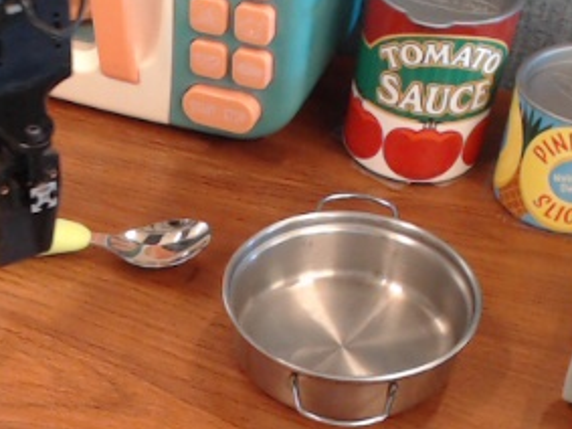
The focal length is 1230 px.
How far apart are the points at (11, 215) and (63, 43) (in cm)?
6.6
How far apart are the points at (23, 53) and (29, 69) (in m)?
0.007
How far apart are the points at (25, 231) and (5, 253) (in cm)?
1.3
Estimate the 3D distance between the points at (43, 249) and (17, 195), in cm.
3.9
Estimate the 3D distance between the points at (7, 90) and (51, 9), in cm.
3.3
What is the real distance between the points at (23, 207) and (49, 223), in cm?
2.1
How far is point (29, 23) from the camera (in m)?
0.438
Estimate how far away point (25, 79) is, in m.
0.451
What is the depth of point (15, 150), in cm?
43.9
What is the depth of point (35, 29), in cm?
44.1
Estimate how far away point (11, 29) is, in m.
0.435
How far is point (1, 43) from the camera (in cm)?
43.7
